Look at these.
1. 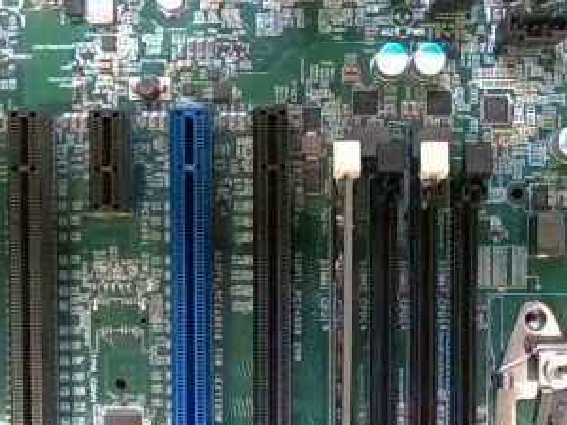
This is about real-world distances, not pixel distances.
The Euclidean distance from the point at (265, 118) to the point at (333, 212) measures 0.03 m.
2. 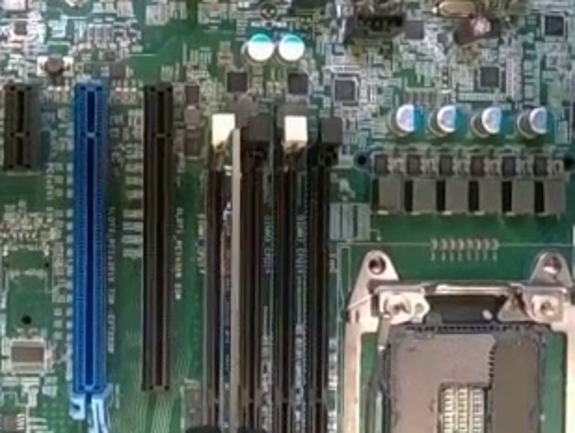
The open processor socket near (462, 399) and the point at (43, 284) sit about 0.13 m from each other.
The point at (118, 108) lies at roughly 0.22 m from the camera.
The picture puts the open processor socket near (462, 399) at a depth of 0.24 m.
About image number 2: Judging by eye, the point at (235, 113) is 0.22 m from the camera.
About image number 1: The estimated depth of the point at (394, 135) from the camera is 0.19 m.
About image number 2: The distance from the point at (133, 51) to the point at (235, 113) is 0.04 m.
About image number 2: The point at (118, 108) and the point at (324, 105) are 0.06 m apart.
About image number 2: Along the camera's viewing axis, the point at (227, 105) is 0.22 m out.
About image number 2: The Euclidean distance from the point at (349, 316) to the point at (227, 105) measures 0.07 m.
